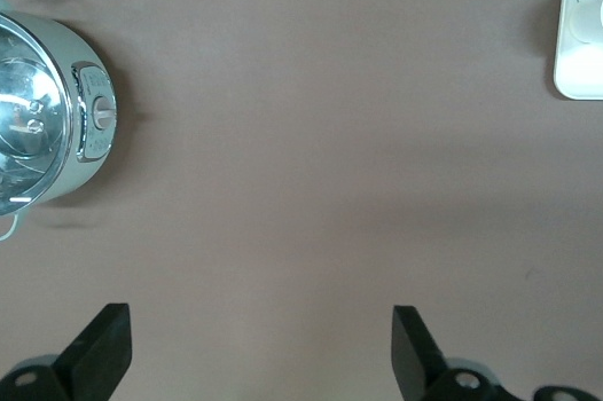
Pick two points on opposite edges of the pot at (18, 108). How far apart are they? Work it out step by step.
Physical size ~ 25.0 cm
Edge pixels: (17, 12), (17, 227)
Apparent size = 227 - 12 = 215 px
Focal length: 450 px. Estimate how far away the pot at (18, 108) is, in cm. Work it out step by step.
Depth = focal length * physical size / apparent size = 450 * 25.0 / 215 = 52.3 cm
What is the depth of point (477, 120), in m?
0.604
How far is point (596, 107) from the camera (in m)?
0.594
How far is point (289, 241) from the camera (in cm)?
64.4
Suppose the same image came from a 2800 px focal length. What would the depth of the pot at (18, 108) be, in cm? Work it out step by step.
Depth = focal length * physical size / apparent size = 2800 * 25.0 / 215 = 325.6 cm
